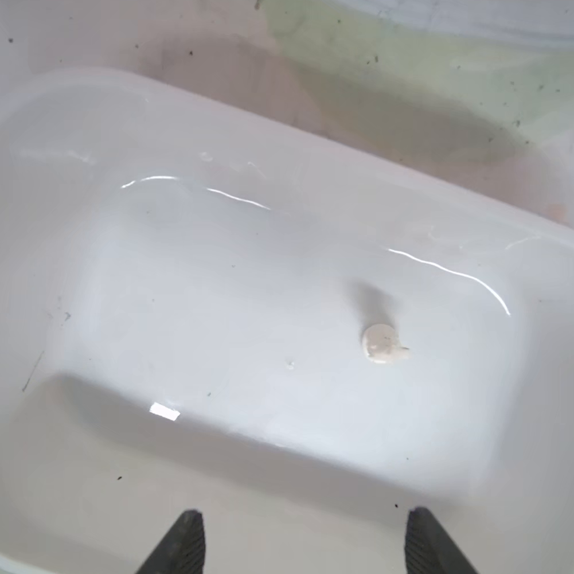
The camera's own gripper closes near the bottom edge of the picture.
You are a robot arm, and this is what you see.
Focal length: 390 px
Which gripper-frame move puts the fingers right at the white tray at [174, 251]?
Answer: About 6.2 centimetres to the left, 2.9 centimetres up and 11.9 centimetres forward.
